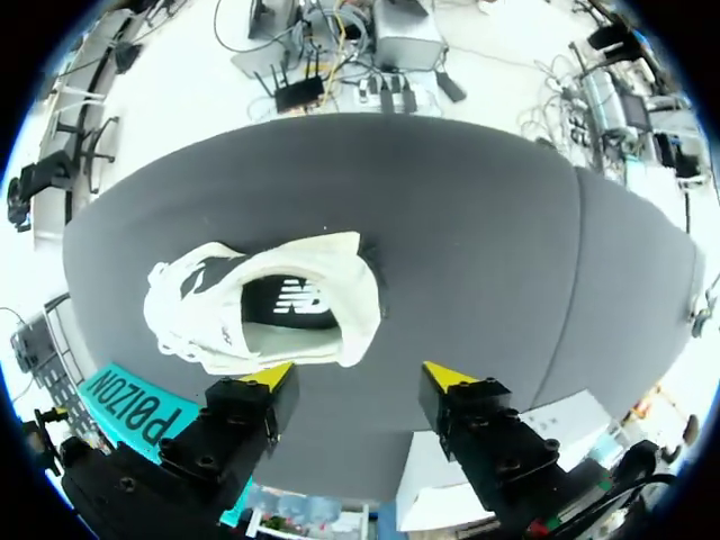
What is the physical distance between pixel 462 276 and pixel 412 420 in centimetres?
20.8

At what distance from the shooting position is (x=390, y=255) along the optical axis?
0.730ft

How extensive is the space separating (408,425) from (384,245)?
0.823 ft

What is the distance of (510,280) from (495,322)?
50 mm

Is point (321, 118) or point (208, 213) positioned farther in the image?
point (208, 213)

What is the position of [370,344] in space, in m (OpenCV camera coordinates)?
(0.011, 0.074, 0.249)

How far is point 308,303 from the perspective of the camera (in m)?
0.205

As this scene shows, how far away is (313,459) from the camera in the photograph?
319 mm

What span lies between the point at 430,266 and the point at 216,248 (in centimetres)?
22.1

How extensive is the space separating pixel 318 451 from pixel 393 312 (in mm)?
282

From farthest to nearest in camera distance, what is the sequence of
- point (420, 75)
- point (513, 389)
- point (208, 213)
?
point (420, 75) → point (513, 389) → point (208, 213)

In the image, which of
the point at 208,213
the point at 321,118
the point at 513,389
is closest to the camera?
the point at 321,118

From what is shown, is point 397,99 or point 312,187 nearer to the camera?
point 312,187

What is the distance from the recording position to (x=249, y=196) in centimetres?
21.1

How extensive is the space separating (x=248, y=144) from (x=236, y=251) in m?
0.114

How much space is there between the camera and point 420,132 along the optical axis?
190 millimetres

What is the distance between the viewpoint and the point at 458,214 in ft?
0.686

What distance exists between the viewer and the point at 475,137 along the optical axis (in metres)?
0.187

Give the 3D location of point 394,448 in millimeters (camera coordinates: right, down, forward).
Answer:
(52, 269, 298)

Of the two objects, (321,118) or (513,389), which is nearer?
(321,118)

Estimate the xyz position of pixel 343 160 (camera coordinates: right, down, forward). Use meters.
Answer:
(-0.016, -0.107, 0.200)

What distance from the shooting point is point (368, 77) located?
0.649m

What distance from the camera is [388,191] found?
0.207 meters
